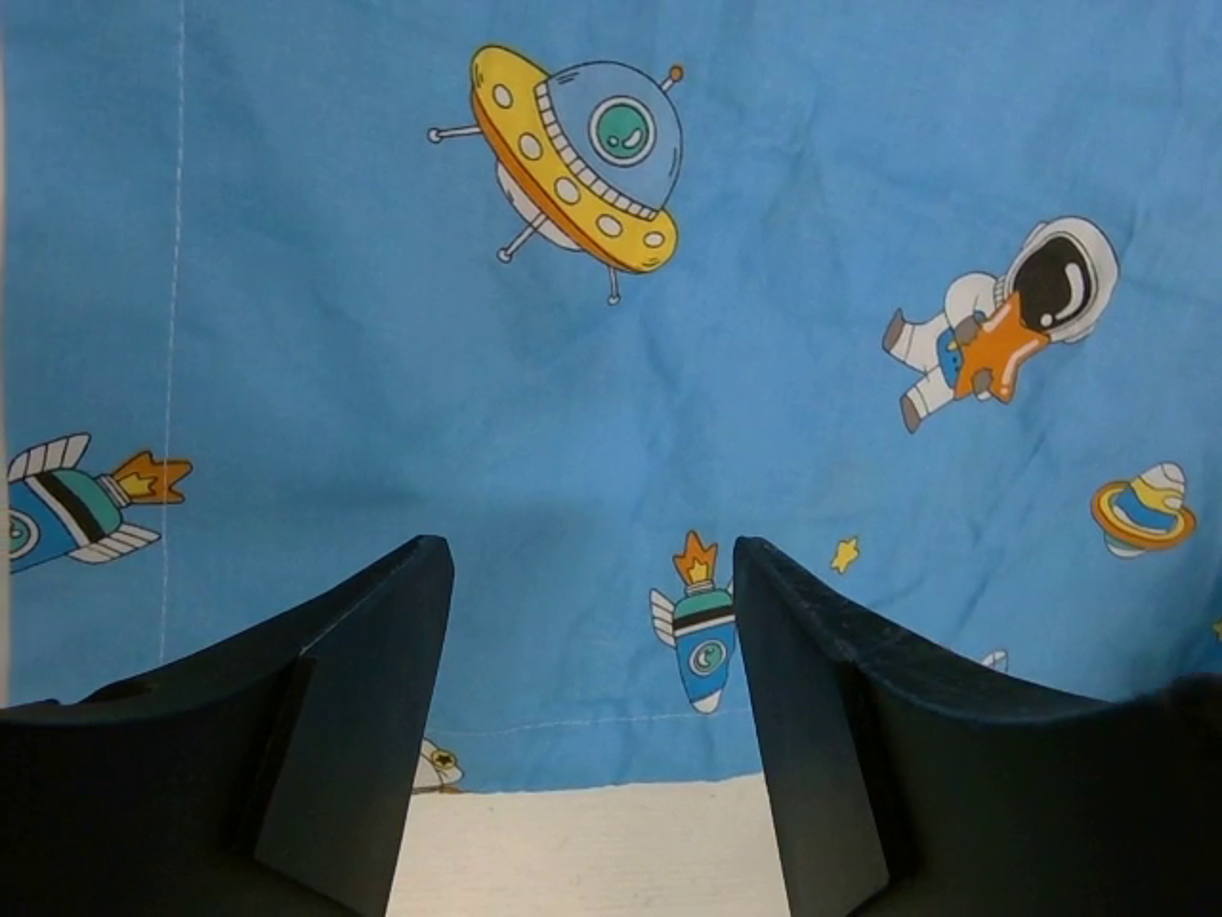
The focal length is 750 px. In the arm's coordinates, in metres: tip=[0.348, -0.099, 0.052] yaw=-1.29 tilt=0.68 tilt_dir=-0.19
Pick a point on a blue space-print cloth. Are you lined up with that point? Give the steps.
Blue space-print cloth: pixel (592, 295)
Spot straight below the gripper: (540, 495)
Gap right in the image ≈ 0.013 m
Gap up in the image ≈ 0.047 m
Image right, in the arm's axes = (cos(yaw), sin(yaw)) = (cos(-1.29), sin(-1.29)) = (0.277, -0.961)
Image up, in the arm's axes = (-sin(yaw), cos(yaw)) = (0.961, 0.277)
Move = gap right × image right + gap up × image up = 0.013 × (0.277, -0.961) + 0.047 × (0.961, 0.277) = (0.049, 0.001) m
New position = tip + move = (0.348, -0.099) + (0.049, 0.001) = (0.397, -0.098) m
Length of the move = √(0.049² + 0.001²) = 0.049 m
Lined up (within 0.02 m)? 0.049 ≥ 0.02, so no
